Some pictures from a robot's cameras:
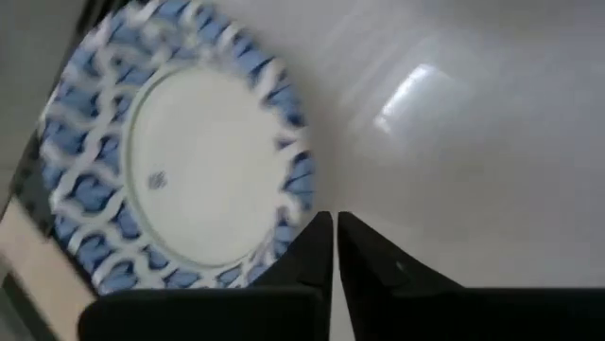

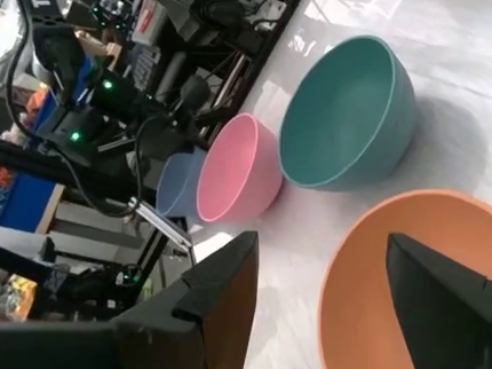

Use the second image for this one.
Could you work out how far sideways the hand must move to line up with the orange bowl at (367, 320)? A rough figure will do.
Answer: Right by 5 centimeters.
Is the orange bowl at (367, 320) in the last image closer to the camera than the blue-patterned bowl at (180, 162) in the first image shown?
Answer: No.
